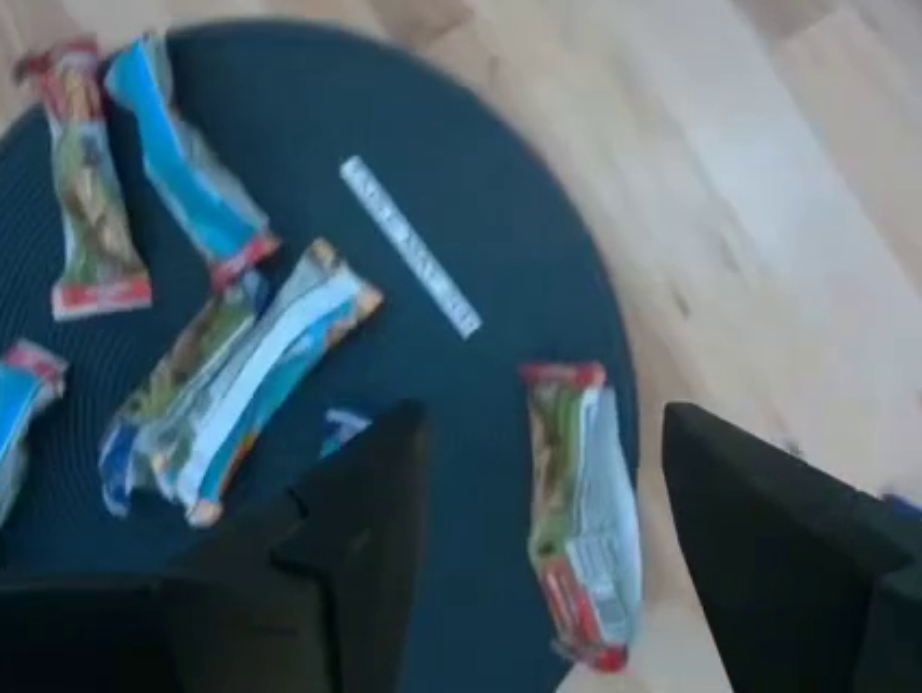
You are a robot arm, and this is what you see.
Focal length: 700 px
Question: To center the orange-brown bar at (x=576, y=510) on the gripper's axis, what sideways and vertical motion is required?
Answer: Right: 2.7cm, down: 11.5cm.

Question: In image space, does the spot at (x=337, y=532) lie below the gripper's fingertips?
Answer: Yes.

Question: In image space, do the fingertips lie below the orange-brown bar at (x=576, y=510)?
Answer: No.

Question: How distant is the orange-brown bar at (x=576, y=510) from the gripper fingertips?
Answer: 18.0cm.

